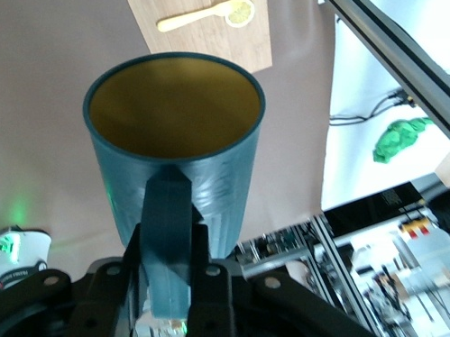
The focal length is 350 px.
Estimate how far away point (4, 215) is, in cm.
98.1
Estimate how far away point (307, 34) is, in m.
0.743
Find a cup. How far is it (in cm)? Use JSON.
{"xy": [173, 139], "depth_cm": 21.0}
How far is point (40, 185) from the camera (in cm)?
92.0
